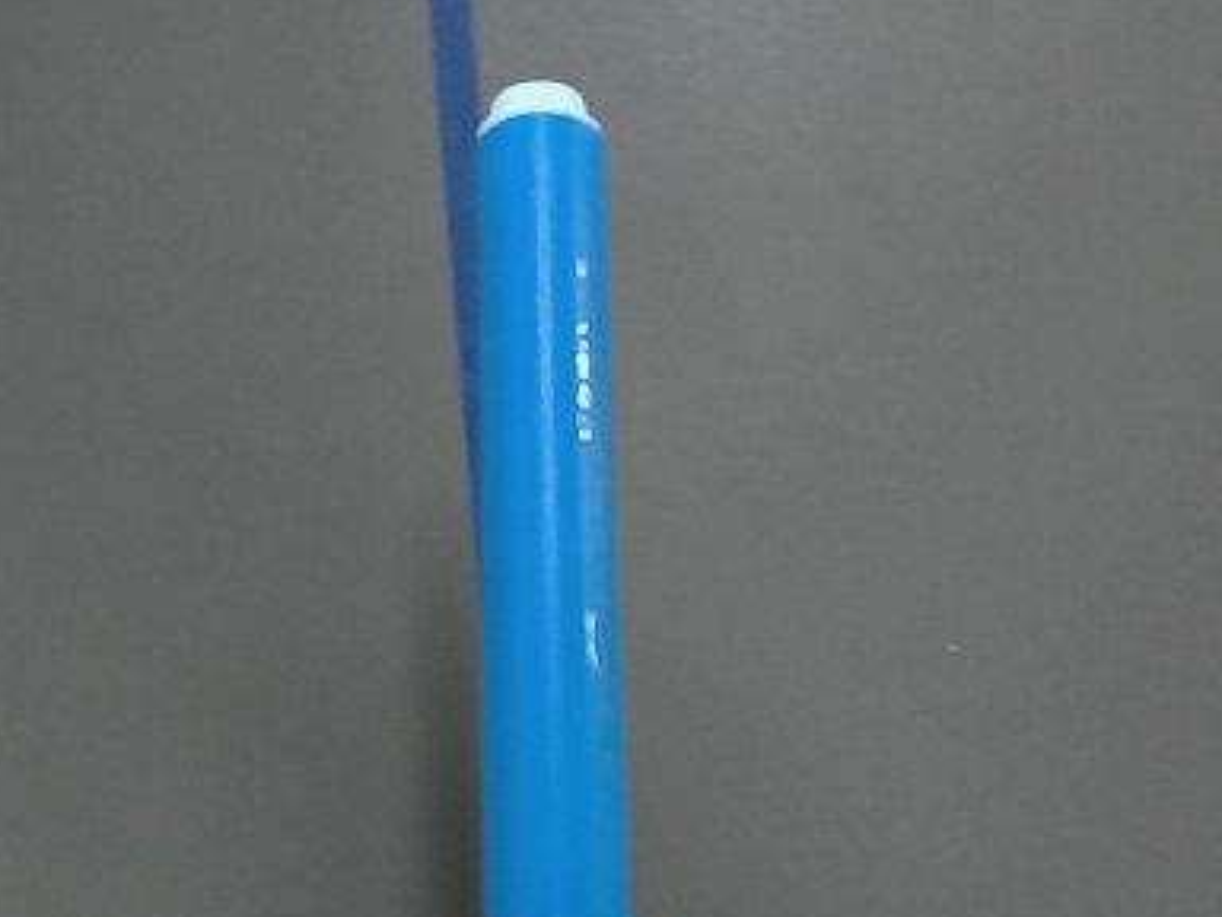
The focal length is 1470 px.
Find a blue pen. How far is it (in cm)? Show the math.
Pixel: (555, 819)
Endpoints: (483, 575), (616, 574)
Apparent size = sqrt((616 - 483)**2 + (575 - 574)**2) = 133 px
Real size ~ 1.4 cm
Distance from the camera = focal length * real size / apparent size = 1470 * 1.4 / 133 = 15.5 cm
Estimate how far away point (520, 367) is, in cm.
16.0
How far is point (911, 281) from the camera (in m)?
0.354
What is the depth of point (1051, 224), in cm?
35.2
